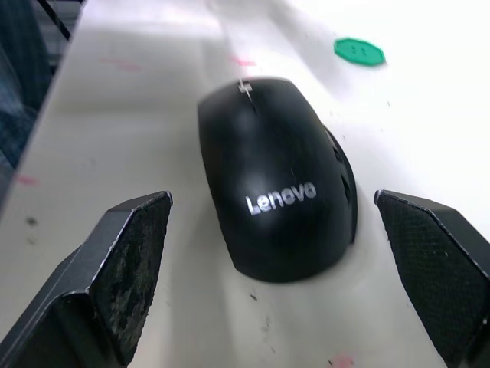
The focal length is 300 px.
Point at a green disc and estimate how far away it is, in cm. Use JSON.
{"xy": [357, 51], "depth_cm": 27.0}
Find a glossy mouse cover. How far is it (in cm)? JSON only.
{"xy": [279, 175], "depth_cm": 11.8}
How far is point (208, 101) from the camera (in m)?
0.163
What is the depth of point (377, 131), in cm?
19.6
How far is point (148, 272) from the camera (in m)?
0.077
